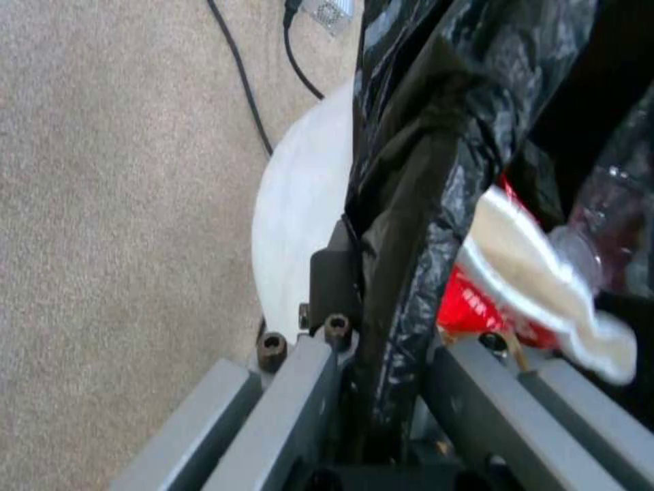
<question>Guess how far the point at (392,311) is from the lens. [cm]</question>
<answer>around 7.5 centimeters</answer>
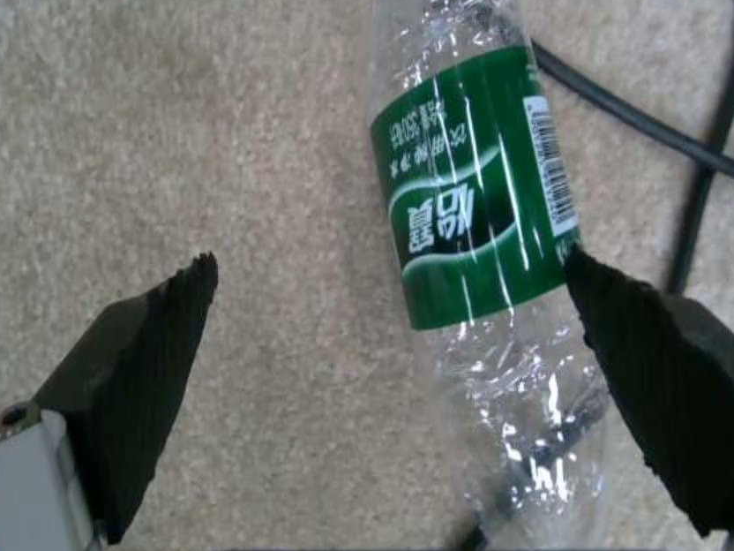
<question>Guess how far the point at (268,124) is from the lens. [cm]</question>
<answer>around 16.1 centimeters</answer>
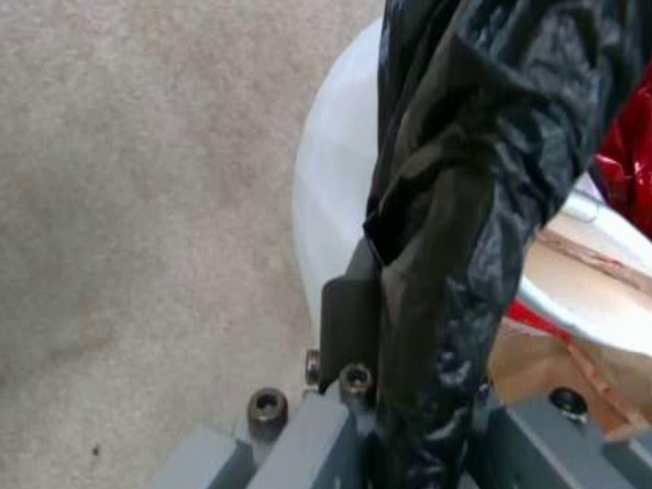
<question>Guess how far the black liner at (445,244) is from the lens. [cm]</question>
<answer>around 7.4 centimeters</answer>
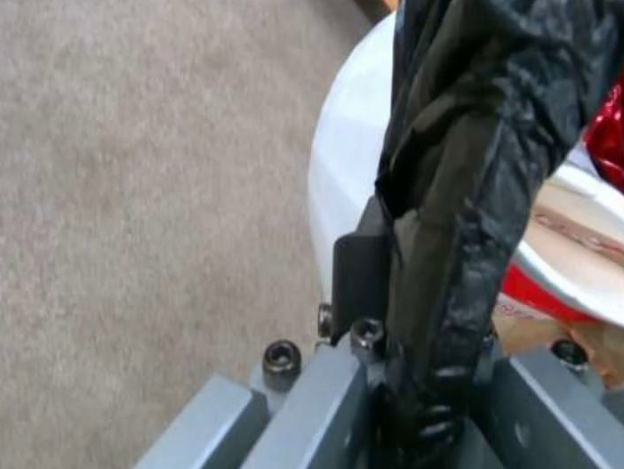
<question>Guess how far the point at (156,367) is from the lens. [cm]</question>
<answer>around 52.7 centimeters</answer>
